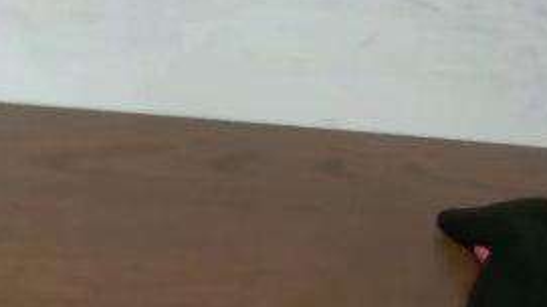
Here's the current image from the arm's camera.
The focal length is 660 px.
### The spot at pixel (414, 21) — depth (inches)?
23.0 in

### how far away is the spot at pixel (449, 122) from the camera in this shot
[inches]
24.6 in

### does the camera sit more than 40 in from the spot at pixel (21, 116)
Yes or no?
no

